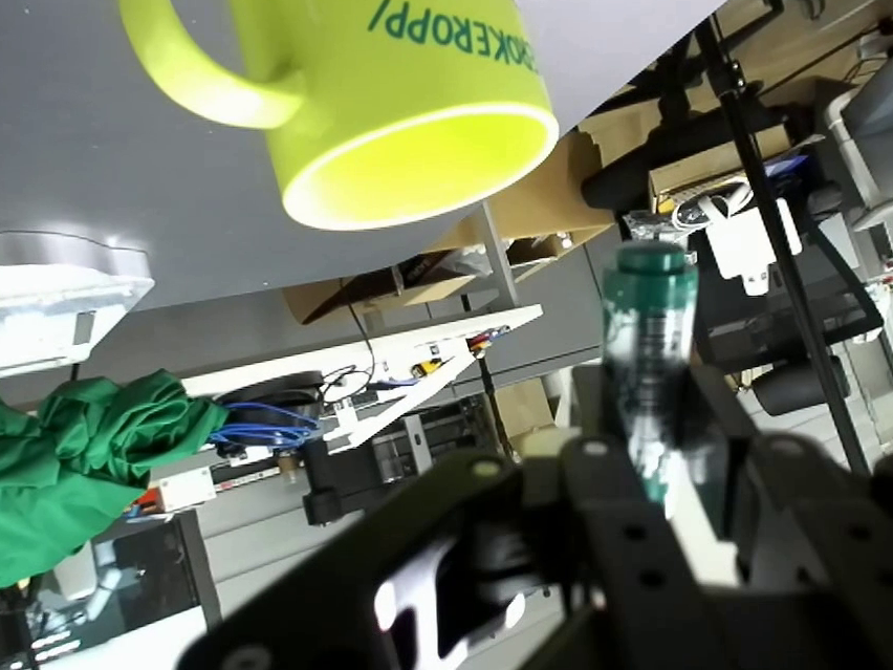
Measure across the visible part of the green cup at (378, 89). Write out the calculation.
Actual size ≈ 10.0 cm
Endpoints: (160, 89), (547, 89)
Size in the image = 547 - 160 = 387 px
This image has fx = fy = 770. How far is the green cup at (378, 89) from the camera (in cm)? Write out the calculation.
Distance from the camera = focal length · actual size / size in the image = 770 · 10.0 / 387 = 19.9 cm
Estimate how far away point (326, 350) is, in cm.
139.9
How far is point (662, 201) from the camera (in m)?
1.967
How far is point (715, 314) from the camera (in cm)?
258.3
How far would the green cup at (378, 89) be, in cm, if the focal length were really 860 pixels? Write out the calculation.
Distance from the camera = focal length · actual size / size in the image = 860 · 10.0 / 387 = 22.2 cm
